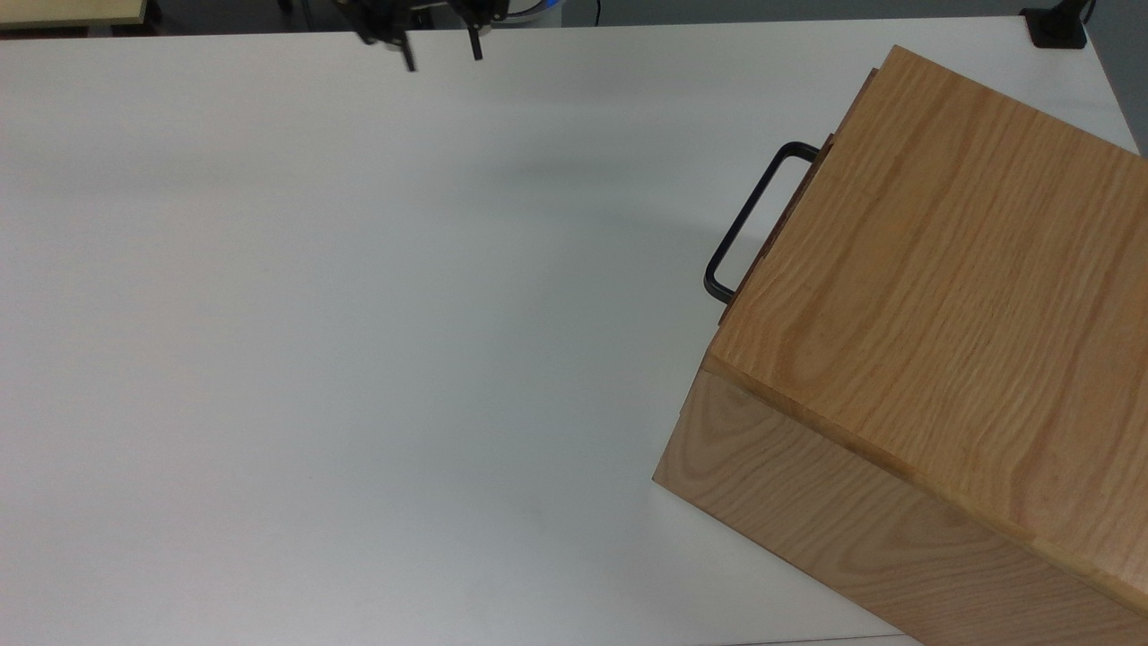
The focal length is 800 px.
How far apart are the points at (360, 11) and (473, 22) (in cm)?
8.8
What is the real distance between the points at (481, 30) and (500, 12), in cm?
3.0
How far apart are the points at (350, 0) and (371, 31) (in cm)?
3.6
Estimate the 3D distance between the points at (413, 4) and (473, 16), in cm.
4.8
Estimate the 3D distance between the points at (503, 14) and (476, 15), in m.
0.022
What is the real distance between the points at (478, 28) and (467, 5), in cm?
3.0
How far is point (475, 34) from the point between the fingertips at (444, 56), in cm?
4.2
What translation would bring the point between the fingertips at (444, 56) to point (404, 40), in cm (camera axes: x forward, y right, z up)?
-3.8, -2.6, 0.1
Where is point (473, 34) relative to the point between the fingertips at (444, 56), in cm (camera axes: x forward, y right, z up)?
-3.4, 3.0, 0.7
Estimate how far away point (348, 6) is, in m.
0.598
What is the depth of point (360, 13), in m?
0.606
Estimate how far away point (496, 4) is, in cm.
62.6
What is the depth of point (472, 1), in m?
0.645
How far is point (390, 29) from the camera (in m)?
0.633
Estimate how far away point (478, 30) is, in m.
0.657
